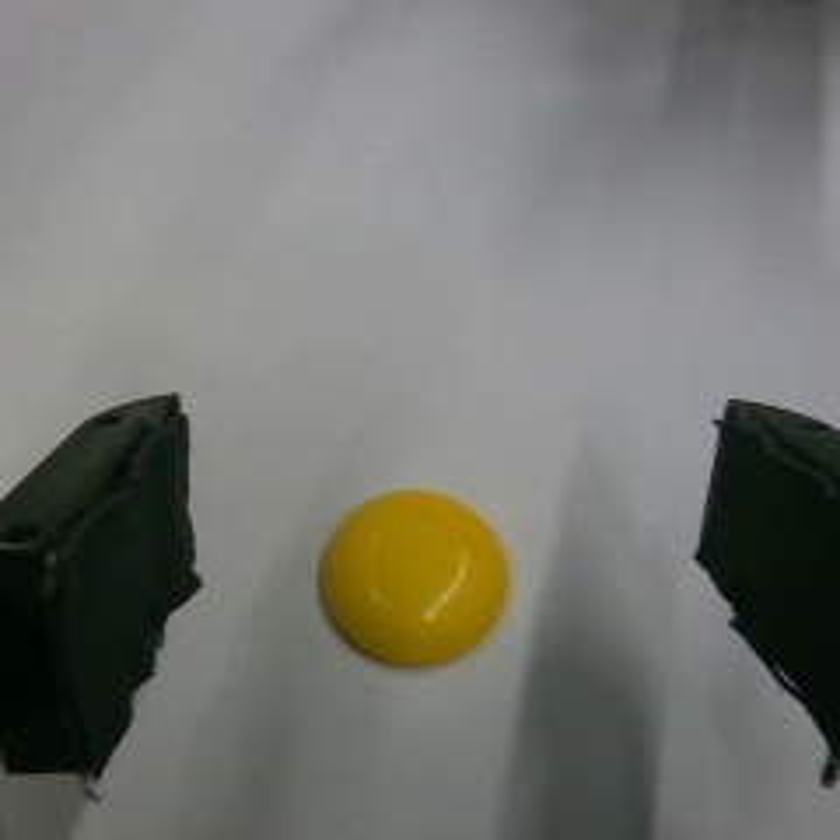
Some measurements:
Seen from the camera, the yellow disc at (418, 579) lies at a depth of 11.7 cm.
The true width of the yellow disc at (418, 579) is 3.0 cm.
